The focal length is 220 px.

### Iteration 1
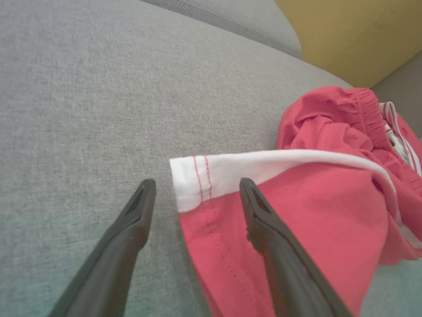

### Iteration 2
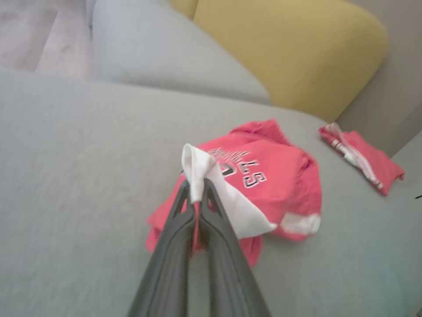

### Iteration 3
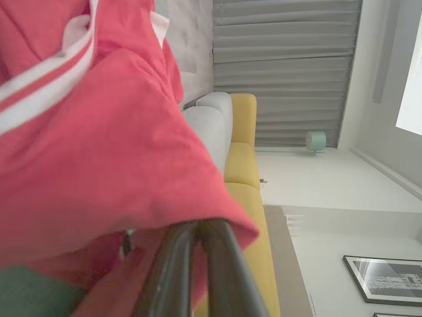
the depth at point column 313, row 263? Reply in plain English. It's 169.3 centimeters away.
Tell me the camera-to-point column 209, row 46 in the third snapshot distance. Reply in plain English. Somewhere near 307.1 centimeters.
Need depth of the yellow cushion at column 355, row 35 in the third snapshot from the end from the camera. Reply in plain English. Its depth is about 59.7 centimeters.
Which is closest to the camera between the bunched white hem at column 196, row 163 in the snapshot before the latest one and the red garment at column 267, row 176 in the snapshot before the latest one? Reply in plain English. The bunched white hem is closer.
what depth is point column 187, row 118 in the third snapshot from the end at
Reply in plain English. Around 16.1 centimeters.
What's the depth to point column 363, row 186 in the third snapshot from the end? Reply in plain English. Around 11.9 centimeters.
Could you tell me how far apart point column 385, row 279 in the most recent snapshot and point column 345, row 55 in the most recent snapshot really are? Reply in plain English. The distance is about 298.0 centimeters.
